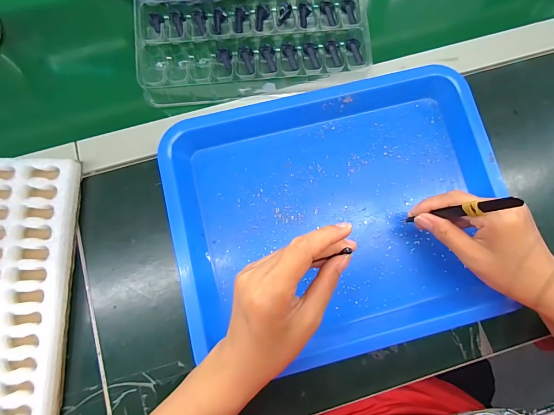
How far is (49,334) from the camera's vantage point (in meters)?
0.327

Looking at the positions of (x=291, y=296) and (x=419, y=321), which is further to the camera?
(x=419, y=321)

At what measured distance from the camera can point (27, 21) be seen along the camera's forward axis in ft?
1.522

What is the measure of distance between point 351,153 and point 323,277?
0.533 ft

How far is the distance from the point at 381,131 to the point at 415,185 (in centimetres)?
7.1

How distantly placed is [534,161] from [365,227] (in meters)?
0.207

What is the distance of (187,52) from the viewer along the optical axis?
369mm

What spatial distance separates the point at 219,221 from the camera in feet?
1.144

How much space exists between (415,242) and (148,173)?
29.7 centimetres

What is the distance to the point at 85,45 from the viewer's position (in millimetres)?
493

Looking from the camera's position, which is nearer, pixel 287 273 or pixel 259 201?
pixel 287 273

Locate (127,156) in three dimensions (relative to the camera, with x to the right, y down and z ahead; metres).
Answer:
(-0.170, -0.060, 0.391)

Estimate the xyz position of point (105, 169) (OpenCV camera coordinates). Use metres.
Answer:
(-0.187, -0.042, 0.378)

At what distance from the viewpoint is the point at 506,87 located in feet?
1.134

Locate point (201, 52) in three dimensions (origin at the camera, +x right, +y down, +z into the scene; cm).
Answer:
(-8.1, -17.3, 36.6)

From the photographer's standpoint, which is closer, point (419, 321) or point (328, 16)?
point (419, 321)

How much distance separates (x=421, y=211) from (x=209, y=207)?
0.710ft

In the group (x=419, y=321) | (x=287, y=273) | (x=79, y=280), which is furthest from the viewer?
(x=79, y=280)

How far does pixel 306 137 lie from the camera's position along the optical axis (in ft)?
1.168

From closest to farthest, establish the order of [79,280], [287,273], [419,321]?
[287,273] < [419,321] < [79,280]

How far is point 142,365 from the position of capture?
0.333 m

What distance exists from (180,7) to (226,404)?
396 millimetres

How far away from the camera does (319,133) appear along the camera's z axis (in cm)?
35.6
